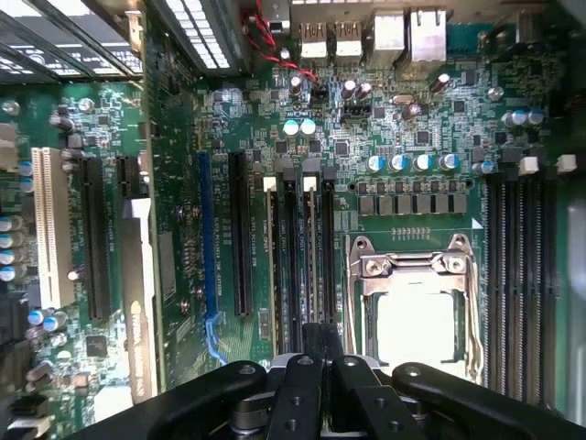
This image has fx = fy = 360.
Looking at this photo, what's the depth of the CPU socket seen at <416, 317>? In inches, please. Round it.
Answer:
8
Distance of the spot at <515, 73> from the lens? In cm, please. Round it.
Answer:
20
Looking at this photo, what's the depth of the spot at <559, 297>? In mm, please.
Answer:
205
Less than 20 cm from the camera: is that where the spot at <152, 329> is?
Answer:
yes
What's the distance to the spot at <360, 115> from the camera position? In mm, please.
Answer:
197
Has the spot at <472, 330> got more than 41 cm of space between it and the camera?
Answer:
no
